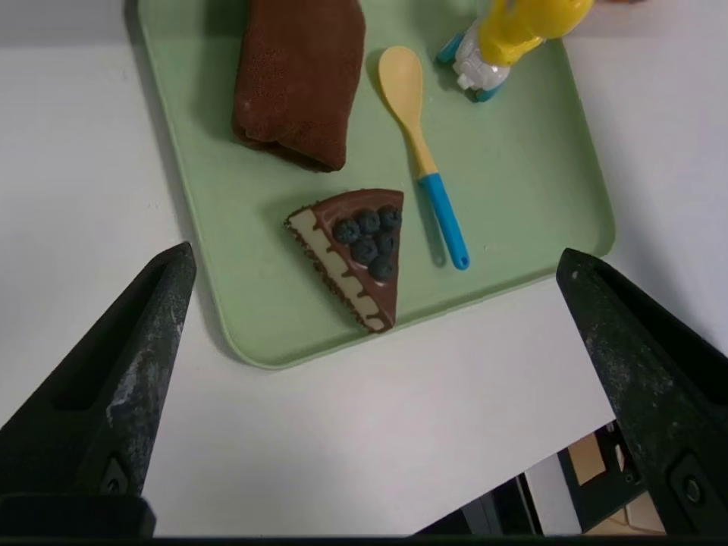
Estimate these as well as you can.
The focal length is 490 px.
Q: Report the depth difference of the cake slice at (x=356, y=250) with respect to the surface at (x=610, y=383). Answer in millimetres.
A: roughly 194 millimeters
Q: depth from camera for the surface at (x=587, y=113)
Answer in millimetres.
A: roughly 498 millimeters
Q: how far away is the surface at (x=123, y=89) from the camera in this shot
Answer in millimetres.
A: roughly 295 millimeters
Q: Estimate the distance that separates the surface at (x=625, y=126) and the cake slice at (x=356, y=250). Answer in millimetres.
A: roughly 384 millimeters
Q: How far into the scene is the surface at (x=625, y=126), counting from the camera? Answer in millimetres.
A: roughly 524 millimeters
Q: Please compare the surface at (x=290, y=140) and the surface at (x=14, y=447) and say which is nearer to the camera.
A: the surface at (x=14, y=447)
